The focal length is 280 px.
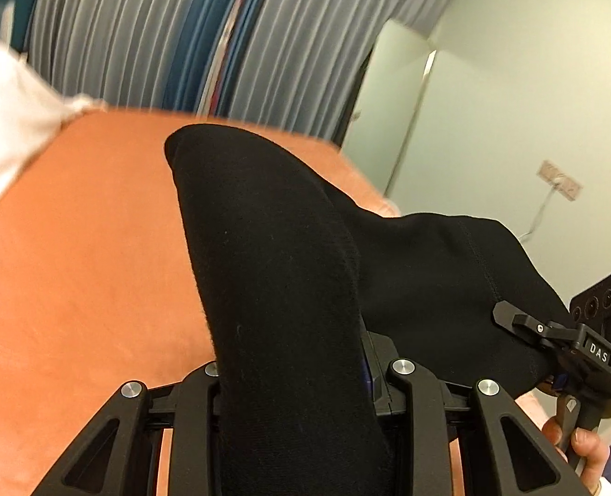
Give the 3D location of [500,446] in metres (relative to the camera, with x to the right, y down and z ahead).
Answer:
(0.045, 0.046, 0.042)

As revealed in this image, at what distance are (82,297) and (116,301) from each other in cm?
5.7

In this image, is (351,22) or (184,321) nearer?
(184,321)

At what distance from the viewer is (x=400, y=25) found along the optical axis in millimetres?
1538

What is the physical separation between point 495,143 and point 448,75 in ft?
2.187

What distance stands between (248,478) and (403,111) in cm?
237.2

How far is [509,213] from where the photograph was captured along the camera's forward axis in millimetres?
1214

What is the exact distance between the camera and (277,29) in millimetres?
1345

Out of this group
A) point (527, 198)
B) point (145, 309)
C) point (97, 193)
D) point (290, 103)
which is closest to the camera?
point (145, 309)

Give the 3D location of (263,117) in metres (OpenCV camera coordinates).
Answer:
(-0.274, -0.836, 1.696)

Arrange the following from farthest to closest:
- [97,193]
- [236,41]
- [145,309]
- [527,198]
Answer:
[236,41] → [527,198] → [97,193] → [145,309]

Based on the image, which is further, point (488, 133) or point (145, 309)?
point (488, 133)

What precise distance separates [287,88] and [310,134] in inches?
14.41

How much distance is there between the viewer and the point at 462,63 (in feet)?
4.591

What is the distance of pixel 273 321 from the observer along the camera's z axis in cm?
7.4

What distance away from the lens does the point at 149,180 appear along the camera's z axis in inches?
24.99

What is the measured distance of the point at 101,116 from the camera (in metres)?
0.901

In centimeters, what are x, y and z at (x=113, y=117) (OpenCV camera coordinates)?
(-82.0, -54.7, 92.2)

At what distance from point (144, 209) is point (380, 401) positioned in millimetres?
604

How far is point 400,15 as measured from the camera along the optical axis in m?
1.437

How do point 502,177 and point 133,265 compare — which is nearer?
point 133,265

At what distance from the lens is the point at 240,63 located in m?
1.428

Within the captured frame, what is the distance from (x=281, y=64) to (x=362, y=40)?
0.571 meters
